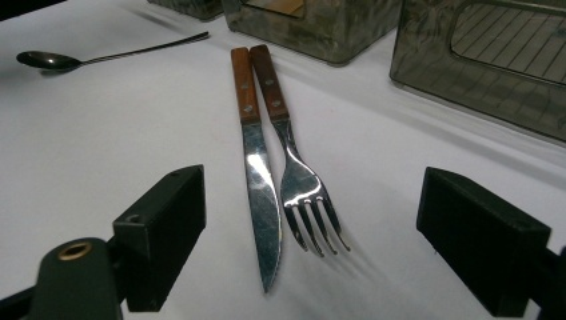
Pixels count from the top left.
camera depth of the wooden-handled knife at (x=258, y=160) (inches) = 6.7
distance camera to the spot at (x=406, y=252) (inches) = 4.9
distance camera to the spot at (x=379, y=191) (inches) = 5.8
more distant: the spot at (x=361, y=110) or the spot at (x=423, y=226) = spot at (x=361, y=110)
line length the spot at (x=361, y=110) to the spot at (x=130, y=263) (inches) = 6.5
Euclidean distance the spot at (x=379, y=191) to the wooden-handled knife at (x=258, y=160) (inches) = 2.7
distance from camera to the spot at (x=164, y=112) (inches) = 8.7
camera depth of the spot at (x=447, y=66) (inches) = 6.7
